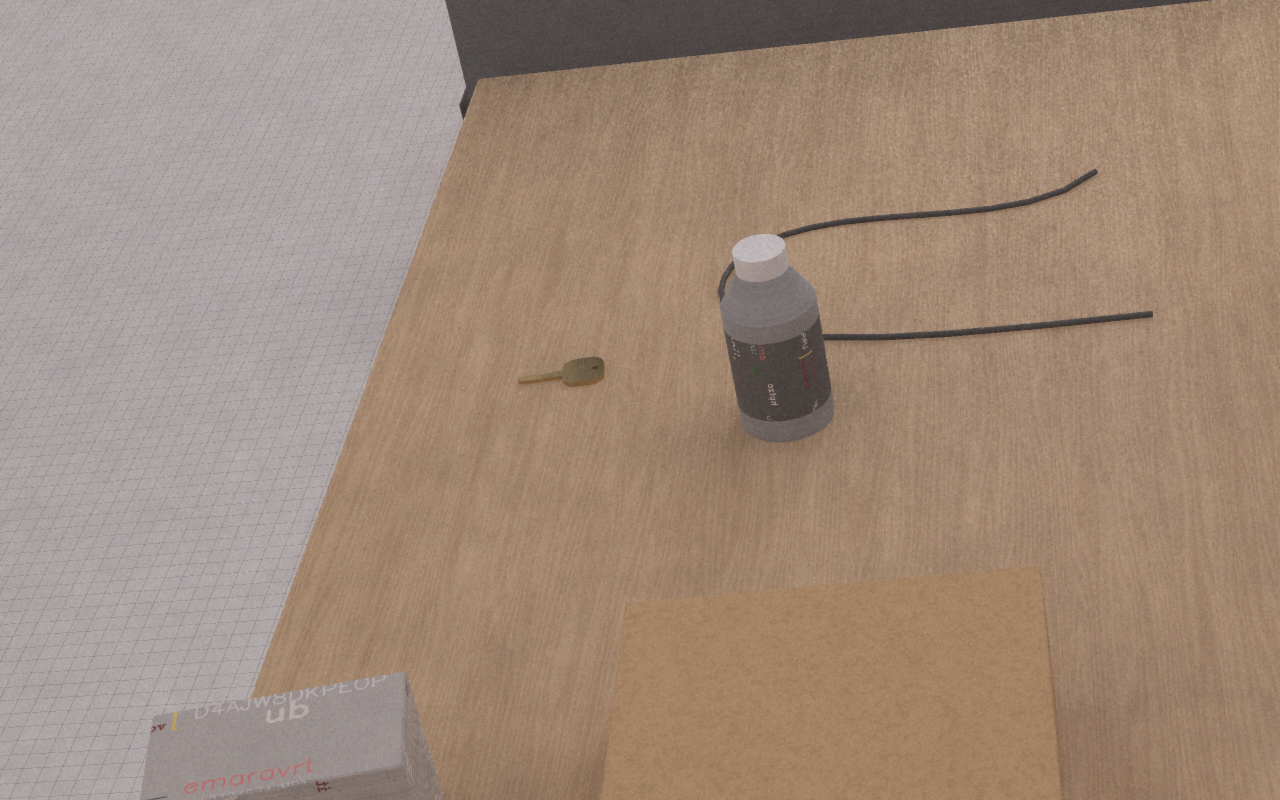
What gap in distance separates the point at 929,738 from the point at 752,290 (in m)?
0.374

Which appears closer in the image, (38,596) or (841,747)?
(841,747)

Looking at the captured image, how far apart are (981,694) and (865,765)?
6.5cm

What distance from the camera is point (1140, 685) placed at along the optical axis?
1.205 metres

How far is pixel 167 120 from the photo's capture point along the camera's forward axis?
377.9 centimetres

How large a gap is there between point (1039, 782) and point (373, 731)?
310mm

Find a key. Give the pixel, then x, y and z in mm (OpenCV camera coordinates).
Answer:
[573,373], at (-41, -16, 1521)

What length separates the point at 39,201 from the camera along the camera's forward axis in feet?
11.902

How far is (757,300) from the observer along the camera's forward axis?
1.384 m

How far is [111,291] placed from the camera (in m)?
3.362

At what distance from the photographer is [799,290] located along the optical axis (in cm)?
139.0

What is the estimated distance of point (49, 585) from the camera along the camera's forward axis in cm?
281.3

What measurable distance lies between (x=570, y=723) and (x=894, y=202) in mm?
516

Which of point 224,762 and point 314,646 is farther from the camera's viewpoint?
point 314,646

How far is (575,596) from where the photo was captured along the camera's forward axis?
1343 millimetres

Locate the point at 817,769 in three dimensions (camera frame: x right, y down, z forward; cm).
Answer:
(7.7, 16.0, 107.7)

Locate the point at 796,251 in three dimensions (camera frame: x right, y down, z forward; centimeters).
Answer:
(10.1, -9.6, 160.1)

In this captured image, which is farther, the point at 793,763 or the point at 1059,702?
the point at 1059,702
